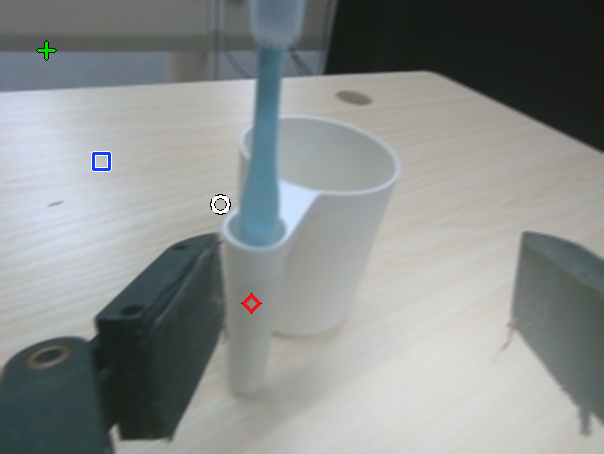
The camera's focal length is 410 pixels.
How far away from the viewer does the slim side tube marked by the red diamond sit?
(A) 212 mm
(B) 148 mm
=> (B) 148 mm
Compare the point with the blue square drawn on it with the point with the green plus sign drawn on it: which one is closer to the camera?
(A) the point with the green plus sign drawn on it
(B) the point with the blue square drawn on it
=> (B) the point with the blue square drawn on it
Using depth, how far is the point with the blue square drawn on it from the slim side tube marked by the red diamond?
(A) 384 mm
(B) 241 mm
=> (B) 241 mm
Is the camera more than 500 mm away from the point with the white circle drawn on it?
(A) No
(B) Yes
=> (A) No
